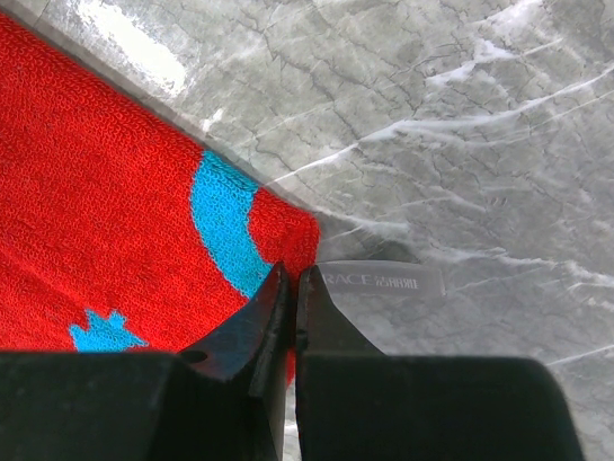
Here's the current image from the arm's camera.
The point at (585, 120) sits 122 millimetres from the camera.
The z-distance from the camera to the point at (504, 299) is 152 millimetres.
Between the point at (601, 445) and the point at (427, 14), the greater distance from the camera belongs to the point at (601, 445).
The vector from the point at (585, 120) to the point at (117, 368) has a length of 134 millimetres.
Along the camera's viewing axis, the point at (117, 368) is 34 millimetres out.
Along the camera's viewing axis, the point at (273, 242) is 141 millimetres out.
